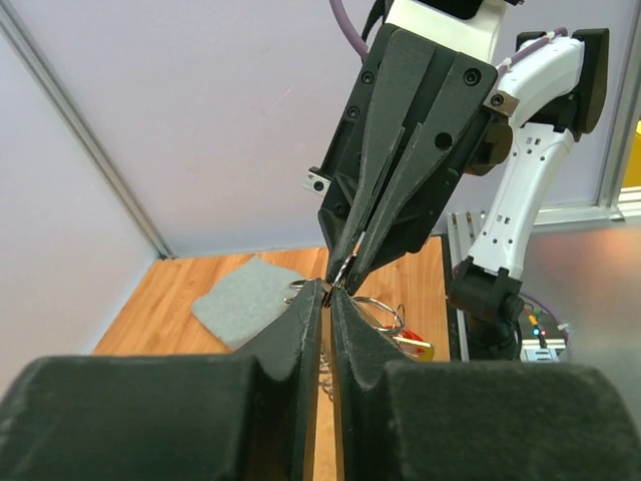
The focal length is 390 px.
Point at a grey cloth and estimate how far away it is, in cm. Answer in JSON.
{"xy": [243, 303], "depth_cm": 76.6}
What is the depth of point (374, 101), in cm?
17.6
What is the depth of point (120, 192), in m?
0.910
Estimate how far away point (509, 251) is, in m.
0.490
